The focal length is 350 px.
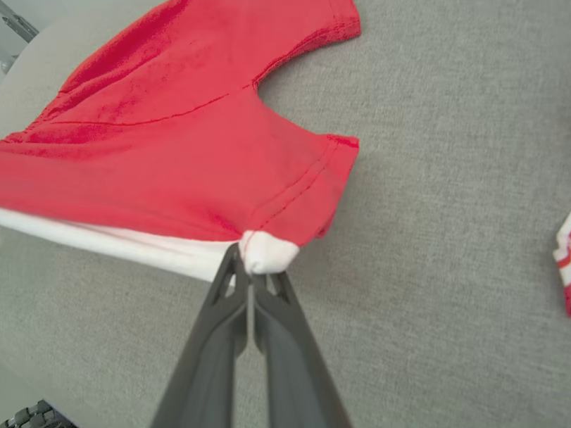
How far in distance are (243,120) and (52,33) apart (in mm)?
507

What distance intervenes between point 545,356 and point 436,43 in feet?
0.668

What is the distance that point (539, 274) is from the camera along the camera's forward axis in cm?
18.6

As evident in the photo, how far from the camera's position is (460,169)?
0.711ft

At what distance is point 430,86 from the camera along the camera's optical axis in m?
0.244

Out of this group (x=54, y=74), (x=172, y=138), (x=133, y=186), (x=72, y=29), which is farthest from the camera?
(x=72, y=29)

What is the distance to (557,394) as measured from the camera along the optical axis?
0.168 m

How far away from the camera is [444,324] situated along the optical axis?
19.1cm

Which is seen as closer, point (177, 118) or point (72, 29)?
point (177, 118)

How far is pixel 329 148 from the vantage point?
0.237 metres

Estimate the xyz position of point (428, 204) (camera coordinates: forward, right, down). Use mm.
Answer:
(215, 82, -5)

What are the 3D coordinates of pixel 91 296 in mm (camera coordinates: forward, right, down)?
(283, -171, 73)

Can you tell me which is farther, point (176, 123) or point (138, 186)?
point (176, 123)

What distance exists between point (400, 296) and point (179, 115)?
8.43 inches

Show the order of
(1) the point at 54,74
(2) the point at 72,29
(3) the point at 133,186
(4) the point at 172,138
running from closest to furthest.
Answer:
(3) the point at 133,186 < (4) the point at 172,138 < (1) the point at 54,74 < (2) the point at 72,29

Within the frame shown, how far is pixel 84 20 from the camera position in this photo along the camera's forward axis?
495 mm

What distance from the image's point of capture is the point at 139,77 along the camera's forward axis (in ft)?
0.991

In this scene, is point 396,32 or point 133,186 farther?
point 396,32

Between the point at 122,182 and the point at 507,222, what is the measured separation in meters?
0.234

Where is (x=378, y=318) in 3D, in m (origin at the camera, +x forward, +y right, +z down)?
(0.202, 0.051, 0.059)

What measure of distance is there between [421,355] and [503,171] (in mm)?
111

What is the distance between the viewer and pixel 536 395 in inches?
6.69

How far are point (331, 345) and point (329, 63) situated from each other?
0.208 metres
